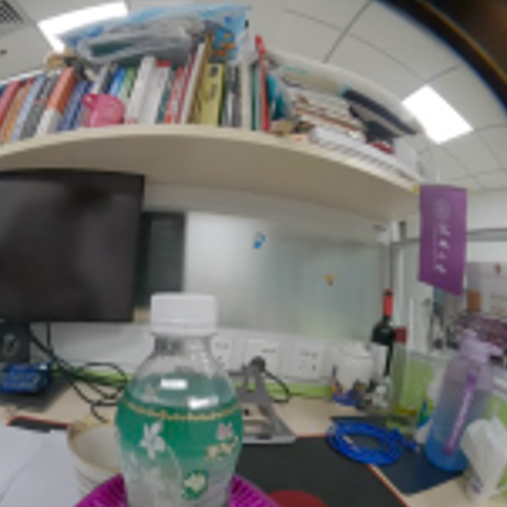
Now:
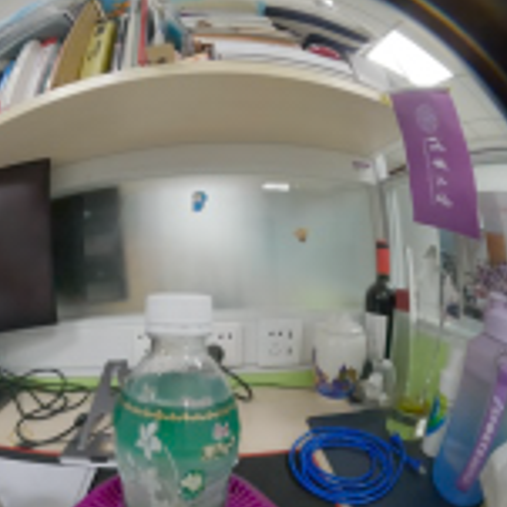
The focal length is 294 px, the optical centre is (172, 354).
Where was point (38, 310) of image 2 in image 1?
[114, 308]
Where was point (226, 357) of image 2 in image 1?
[267, 367]
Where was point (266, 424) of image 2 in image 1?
[301, 419]
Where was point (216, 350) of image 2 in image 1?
[260, 362]
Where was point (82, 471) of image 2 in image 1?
hidden
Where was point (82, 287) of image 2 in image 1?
[149, 295]
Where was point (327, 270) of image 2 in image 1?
[344, 308]
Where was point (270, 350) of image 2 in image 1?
[299, 366]
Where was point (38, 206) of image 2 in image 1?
[130, 216]
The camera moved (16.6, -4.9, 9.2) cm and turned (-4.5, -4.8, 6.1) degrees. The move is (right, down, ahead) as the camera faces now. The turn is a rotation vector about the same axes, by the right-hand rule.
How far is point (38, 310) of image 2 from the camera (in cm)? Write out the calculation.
In image 1: (114, 308)
Lens distortion: too large to triangulate
Estimated depth ≈ 48.8 cm
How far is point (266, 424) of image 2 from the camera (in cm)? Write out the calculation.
In image 1: (301, 419)
Lens distortion: too large to triangulate
Estimated depth ≈ 41.7 cm
